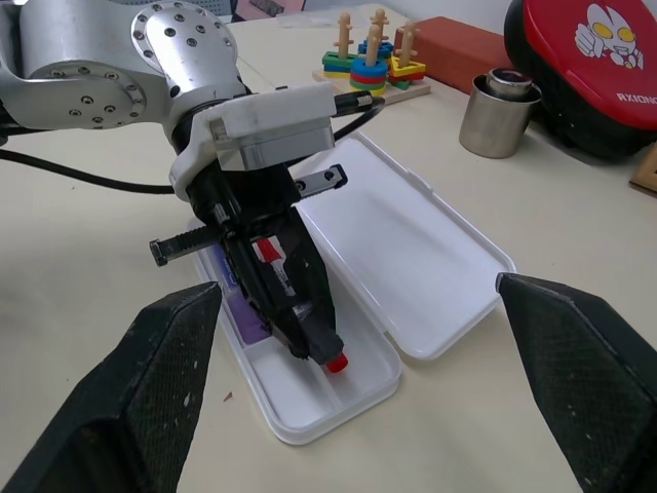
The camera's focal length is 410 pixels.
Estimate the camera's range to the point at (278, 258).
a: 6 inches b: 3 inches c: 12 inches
c
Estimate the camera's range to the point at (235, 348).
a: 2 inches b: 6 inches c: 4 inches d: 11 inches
d
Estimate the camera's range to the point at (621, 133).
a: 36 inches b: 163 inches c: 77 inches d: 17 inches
d
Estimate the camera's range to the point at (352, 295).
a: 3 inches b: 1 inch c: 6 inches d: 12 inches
d
